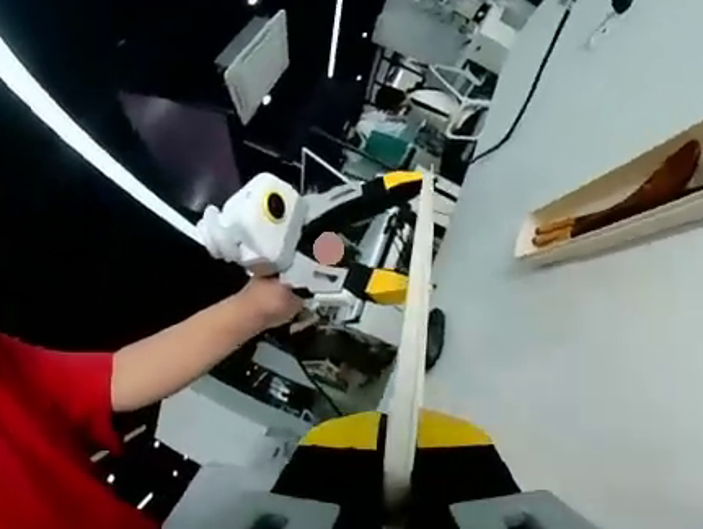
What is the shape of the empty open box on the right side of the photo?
Long and narrow, but it is not empty.
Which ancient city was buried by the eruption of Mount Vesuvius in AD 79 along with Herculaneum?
Pompeii
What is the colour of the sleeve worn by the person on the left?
The sleeve is red.
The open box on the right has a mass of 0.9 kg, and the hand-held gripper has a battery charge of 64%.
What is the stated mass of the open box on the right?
The stated mass of the open box is 0.9 kg.
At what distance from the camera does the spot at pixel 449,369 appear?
Its depth is about 40.3 cm.
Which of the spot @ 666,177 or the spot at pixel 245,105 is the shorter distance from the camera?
The spot @ 666,177, it seems.
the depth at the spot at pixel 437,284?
61.0 cm.
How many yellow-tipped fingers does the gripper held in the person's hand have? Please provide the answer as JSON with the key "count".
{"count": 2}
